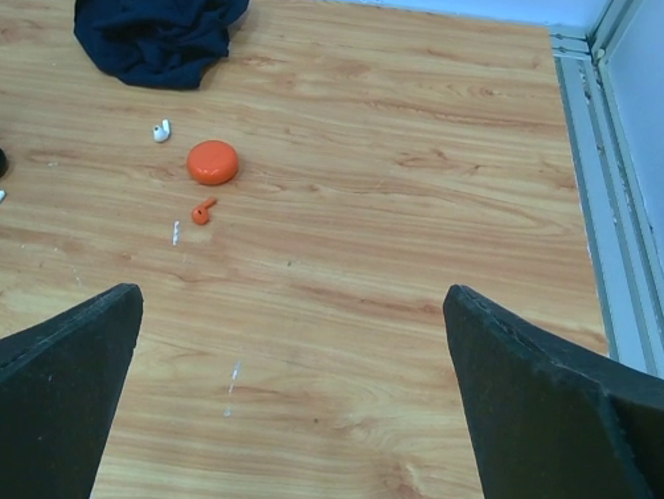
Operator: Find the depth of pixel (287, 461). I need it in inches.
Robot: The camera is separated from pixel (287, 461) by 14.2 in.
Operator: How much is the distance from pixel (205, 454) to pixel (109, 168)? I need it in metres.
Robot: Going straight from pixel (205, 454) to pixel (109, 168) covers 0.293 m.
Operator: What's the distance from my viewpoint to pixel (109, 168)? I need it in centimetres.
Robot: The range from the camera to pixel (109, 168) is 49.7 cm.
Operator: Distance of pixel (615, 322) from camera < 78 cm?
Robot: yes
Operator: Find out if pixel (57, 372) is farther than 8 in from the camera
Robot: no
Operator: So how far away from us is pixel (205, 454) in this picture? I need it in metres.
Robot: Pixel (205, 454) lies at roughly 0.360 m from the camera.
